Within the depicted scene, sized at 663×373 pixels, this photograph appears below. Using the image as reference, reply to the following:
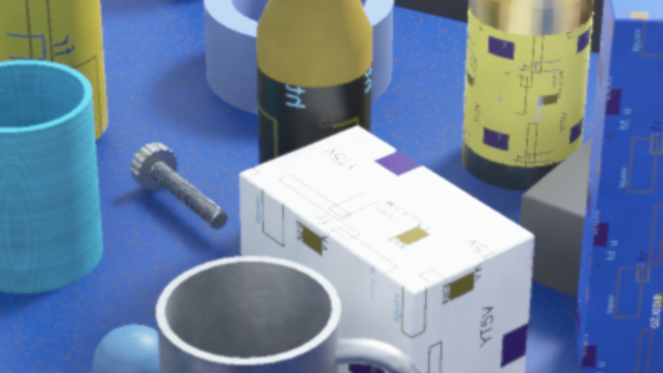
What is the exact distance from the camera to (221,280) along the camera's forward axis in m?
0.760

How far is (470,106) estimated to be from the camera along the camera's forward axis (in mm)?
959

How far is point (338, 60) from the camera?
0.849 meters

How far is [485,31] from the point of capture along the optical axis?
0.926 meters

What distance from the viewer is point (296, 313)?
30.10 inches

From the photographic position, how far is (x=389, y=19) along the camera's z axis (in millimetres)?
1032
